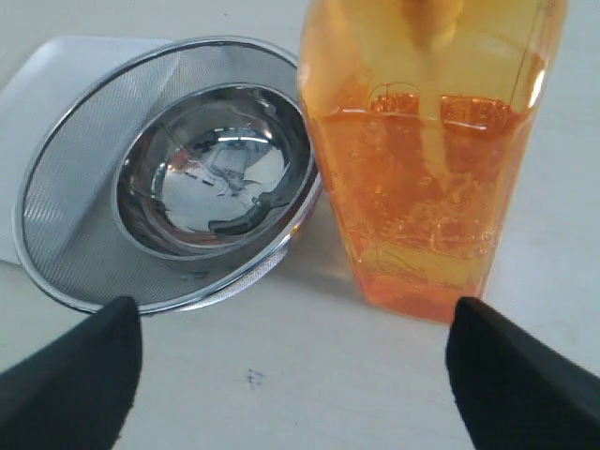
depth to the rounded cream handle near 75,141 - not in the image
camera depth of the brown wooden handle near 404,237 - no brown wooden handle in this image
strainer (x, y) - 75,234
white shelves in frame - no
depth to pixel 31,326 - 13.6 in
